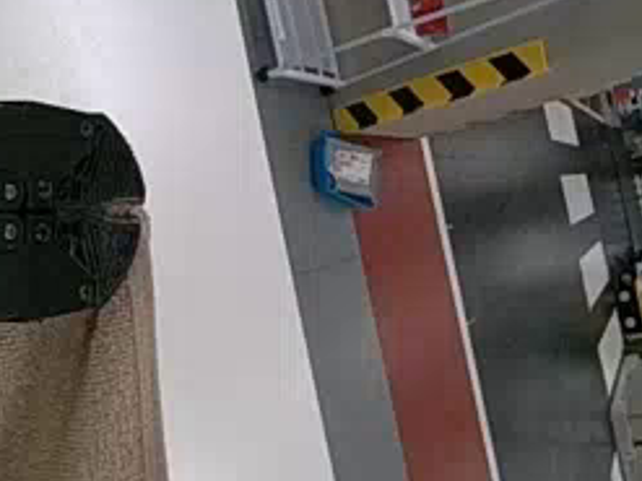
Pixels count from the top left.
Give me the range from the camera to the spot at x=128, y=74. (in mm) It's roughly 376 millimeters from the lens.
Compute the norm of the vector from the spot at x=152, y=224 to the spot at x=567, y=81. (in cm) About 205.9 centimeters apart.
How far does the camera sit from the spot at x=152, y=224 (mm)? That's 374 millimeters.
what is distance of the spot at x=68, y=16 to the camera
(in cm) Estimated at 34.8 centimeters.
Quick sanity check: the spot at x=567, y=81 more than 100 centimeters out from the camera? yes
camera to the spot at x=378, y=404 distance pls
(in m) That's 2.094 meters.
